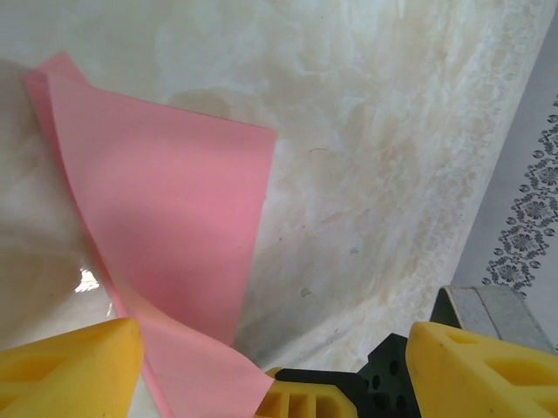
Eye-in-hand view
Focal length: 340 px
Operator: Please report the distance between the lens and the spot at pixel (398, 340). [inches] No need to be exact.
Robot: 6 in.
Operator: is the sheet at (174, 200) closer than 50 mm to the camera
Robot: No.
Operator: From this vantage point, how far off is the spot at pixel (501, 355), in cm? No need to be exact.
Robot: 7 cm.
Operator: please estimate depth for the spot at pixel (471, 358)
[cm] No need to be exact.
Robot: 7 cm.
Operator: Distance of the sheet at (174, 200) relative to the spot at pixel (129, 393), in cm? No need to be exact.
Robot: 6 cm.
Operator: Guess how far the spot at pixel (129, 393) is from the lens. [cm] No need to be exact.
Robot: 9 cm.
